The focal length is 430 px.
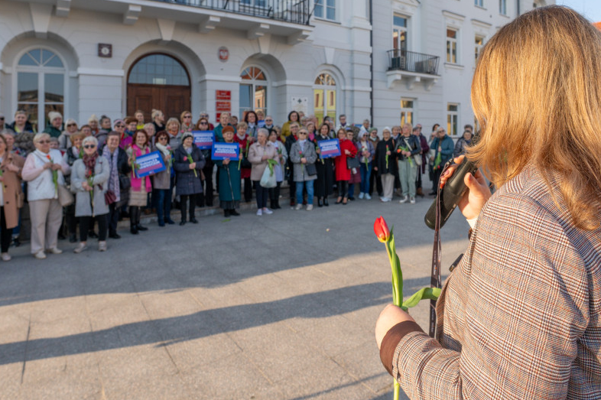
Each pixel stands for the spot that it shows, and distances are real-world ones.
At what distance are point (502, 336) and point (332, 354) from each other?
2.92 m

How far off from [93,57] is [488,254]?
1457 cm

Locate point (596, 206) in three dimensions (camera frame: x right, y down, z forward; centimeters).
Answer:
(62, 1, 88)

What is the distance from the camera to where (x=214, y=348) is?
3.79 meters

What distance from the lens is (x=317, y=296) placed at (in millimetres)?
4979

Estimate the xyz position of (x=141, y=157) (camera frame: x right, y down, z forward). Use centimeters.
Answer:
(-316, -86, 877)

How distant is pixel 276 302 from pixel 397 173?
8.74 meters

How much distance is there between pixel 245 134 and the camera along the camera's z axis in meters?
10.8

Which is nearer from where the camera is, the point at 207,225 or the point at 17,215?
the point at 17,215

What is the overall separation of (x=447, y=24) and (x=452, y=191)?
2445 cm

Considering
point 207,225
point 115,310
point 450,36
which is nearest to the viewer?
point 115,310

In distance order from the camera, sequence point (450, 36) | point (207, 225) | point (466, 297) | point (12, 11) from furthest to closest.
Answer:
point (450, 36)
point (12, 11)
point (207, 225)
point (466, 297)

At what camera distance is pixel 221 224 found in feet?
30.8

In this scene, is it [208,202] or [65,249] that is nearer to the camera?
[65,249]

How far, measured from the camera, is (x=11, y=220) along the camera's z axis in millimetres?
6933

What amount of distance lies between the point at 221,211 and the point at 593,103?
401 inches

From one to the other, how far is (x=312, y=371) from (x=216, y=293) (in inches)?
83.7

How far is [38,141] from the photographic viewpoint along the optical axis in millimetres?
7164

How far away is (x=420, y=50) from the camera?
21.3m

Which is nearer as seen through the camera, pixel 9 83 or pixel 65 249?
pixel 65 249

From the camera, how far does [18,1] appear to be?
12.1 metres

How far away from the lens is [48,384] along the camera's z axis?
3336 millimetres

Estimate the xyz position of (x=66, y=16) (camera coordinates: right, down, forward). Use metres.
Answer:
(-6.70, -5.28, 12.62)
